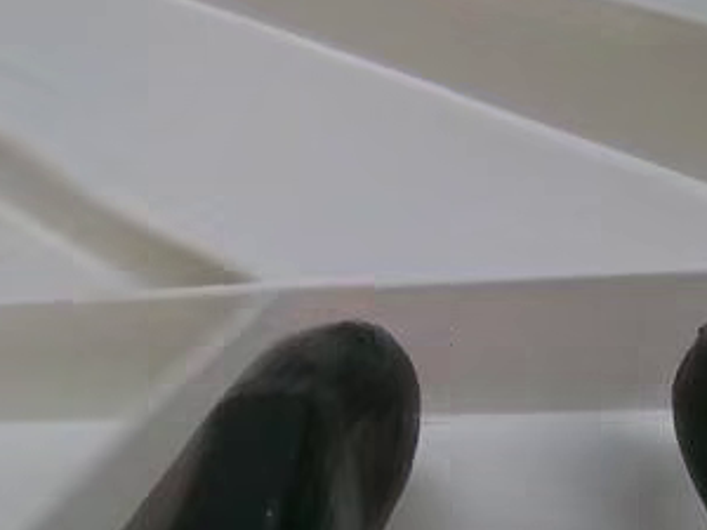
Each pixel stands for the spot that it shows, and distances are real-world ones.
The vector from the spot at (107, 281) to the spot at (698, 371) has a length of 94 millimeters.
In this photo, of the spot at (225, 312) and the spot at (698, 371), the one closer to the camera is the spot at (698, 371).
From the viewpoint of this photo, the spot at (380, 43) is 173 millimeters away.
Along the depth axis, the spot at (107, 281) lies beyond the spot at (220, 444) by 82 millimeters.
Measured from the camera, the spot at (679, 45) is 159 millimeters away.
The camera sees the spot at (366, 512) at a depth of 85 millimeters.
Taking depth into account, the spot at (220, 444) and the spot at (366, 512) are 20 millimeters apart.
